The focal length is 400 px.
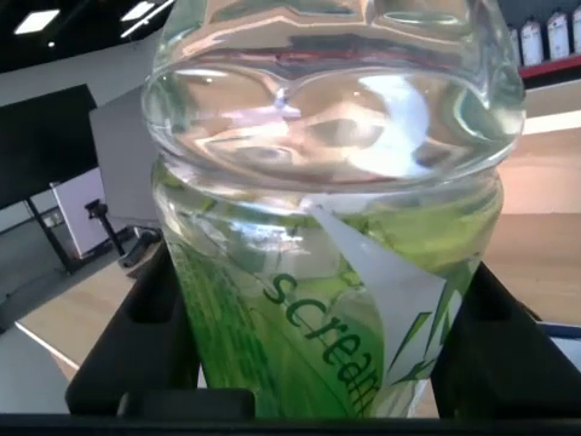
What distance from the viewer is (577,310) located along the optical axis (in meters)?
0.371

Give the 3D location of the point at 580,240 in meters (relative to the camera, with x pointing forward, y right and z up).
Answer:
(0.460, 0.332, -0.026)

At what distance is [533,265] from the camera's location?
45.1 centimetres

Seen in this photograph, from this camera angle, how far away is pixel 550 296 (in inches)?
15.75

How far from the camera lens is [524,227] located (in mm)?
522

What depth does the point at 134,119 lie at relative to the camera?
739 mm

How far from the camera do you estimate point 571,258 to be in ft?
1.437

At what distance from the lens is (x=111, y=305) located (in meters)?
0.775

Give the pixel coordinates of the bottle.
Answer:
[334,207]

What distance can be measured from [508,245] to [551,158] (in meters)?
0.119

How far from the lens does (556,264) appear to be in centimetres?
43.9

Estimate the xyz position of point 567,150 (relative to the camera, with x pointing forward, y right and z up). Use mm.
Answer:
(481, 332, 81)
